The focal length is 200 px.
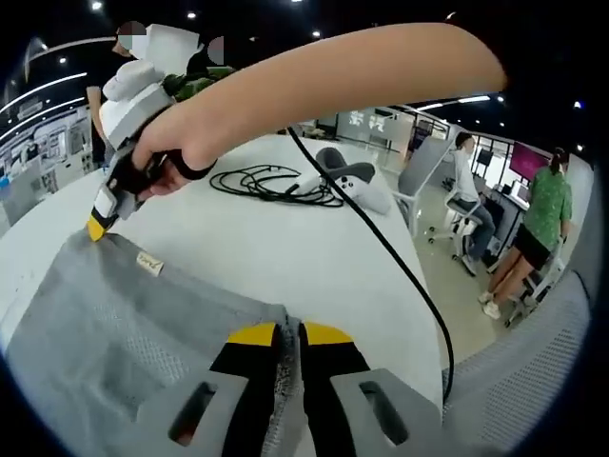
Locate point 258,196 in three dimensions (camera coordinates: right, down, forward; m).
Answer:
(-0.079, -0.071, 0.392)

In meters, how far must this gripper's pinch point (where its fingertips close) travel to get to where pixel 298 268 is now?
0.120

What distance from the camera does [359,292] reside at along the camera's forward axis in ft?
0.723

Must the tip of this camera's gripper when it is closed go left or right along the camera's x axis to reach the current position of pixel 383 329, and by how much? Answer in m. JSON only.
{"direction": "right", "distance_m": 0.090}

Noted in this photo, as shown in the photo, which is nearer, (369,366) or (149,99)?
(149,99)

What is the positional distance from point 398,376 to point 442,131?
605.2 cm

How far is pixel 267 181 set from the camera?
0.488 metres

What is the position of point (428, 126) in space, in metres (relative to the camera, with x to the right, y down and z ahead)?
(3.581, -2.906, 4.090)

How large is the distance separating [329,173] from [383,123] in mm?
5625

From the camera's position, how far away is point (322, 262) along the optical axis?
25.8cm

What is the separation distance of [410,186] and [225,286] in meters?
1.039

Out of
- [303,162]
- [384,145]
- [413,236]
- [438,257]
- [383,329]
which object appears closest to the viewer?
[383,329]

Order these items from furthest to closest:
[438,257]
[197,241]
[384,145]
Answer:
[384,145], [438,257], [197,241]

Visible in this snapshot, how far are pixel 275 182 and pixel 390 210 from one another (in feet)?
0.943

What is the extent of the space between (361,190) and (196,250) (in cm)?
33.3

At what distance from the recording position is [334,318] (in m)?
0.187

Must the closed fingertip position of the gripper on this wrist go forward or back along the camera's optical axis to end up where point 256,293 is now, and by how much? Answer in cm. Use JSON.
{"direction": "forward", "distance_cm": 7.7}

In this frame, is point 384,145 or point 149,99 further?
point 384,145

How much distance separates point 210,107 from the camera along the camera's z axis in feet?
0.341

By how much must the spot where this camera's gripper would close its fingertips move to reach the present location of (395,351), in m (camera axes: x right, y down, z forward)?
(0.097, 0.065, 0.030)

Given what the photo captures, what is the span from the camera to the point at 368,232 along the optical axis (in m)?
0.340

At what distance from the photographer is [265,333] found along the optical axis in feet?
0.300

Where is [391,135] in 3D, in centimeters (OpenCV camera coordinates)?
(263.2, -271.5, 476.2)

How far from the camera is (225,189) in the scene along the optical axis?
1.337 ft

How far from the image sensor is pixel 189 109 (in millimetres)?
105

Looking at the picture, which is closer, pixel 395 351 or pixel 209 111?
pixel 209 111

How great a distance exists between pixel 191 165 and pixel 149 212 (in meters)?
0.255
